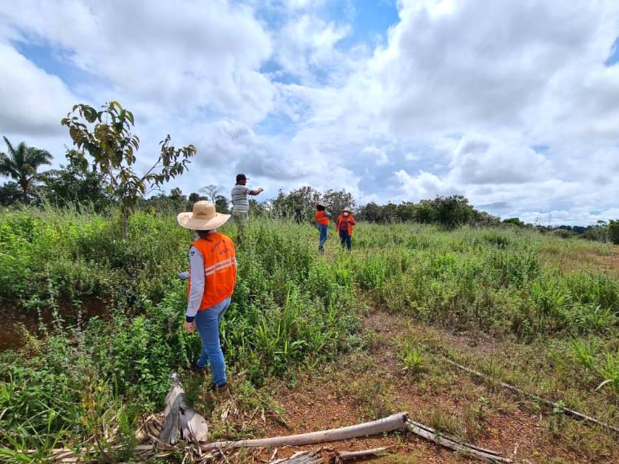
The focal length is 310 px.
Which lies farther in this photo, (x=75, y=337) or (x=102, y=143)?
(x=102, y=143)

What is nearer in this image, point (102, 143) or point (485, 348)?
point (485, 348)

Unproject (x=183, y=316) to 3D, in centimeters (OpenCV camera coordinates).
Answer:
(-139, 95, 348)

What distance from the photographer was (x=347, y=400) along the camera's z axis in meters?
2.85

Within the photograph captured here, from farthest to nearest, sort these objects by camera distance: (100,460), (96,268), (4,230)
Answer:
(4,230)
(96,268)
(100,460)

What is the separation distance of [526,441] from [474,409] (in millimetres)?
388

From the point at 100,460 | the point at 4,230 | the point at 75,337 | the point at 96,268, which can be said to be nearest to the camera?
the point at 100,460

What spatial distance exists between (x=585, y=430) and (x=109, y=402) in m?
3.83

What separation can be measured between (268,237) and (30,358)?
341cm

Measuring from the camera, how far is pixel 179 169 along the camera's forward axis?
517 cm

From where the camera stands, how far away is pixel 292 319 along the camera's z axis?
3686 mm

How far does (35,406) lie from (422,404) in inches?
127

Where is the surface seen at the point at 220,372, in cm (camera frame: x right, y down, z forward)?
(-80, 128, 282)

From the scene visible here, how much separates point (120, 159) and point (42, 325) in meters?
2.73

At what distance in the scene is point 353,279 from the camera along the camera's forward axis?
553 centimetres

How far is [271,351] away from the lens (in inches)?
130

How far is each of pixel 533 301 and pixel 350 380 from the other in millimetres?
3183

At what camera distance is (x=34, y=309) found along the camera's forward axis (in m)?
3.76

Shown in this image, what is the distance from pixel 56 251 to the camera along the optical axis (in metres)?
4.41

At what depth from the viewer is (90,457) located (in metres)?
2.12

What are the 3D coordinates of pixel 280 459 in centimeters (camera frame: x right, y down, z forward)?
(-20, 161, 219)

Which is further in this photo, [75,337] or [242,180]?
[242,180]

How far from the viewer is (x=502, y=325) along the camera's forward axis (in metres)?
4.08
